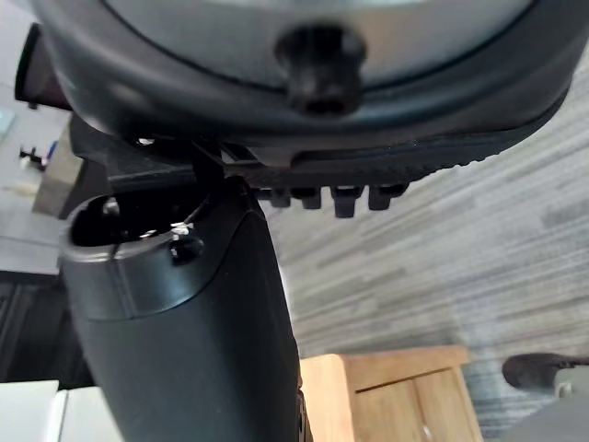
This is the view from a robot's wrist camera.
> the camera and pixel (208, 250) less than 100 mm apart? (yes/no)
yes
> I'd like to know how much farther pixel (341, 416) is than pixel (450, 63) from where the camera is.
266 mm
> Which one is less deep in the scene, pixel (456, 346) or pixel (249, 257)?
pixel (249, 257)
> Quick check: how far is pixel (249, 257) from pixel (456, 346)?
709 mm
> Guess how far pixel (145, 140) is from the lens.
60 mm
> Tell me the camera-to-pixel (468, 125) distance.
62 mm
